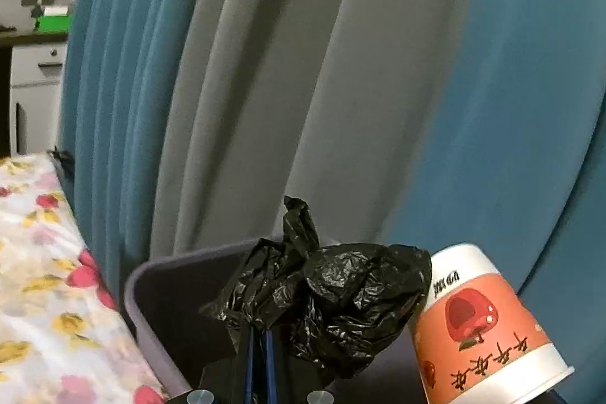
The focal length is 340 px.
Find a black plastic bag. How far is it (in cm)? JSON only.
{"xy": [348, 299], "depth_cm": 12.0}
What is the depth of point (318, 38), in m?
0.289
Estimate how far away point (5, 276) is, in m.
0.238
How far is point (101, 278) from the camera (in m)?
0.279
